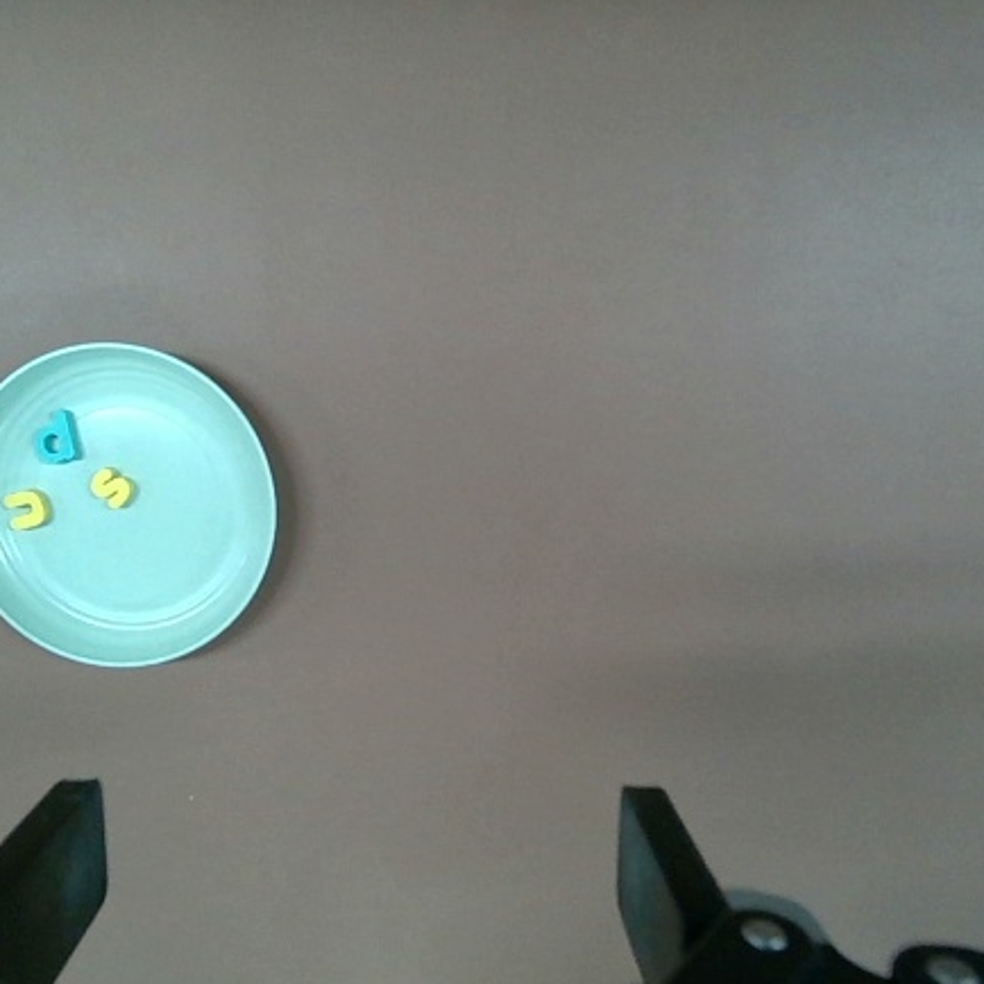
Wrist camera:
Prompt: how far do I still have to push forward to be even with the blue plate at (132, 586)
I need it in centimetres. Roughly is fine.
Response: 39 centimetres.

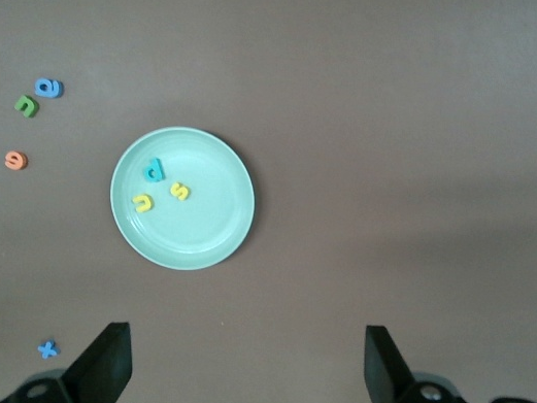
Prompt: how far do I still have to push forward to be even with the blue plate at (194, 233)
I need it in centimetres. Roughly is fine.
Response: 40 centimetres.

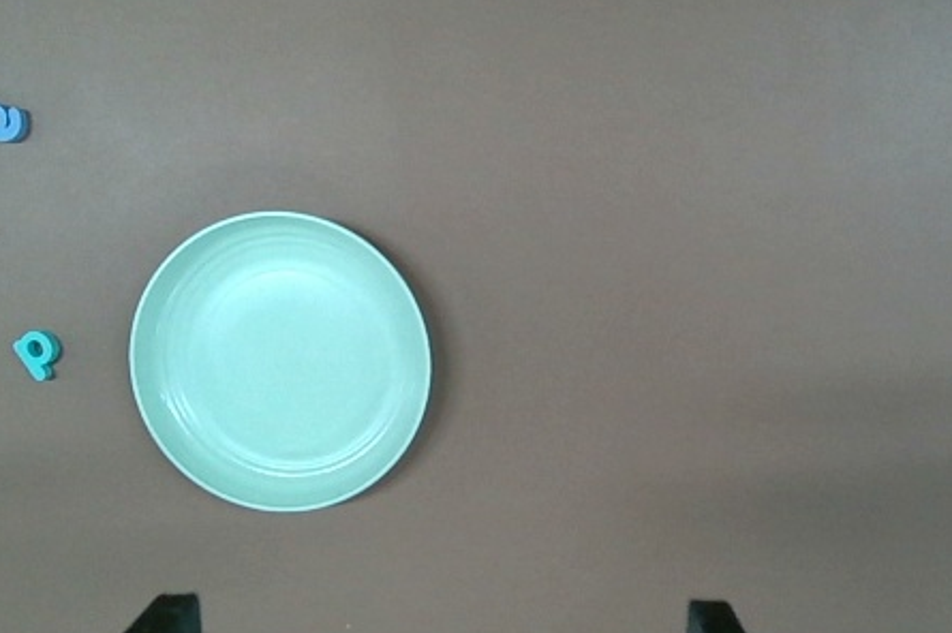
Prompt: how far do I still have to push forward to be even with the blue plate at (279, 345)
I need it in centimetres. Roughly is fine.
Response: 39 centimetres.

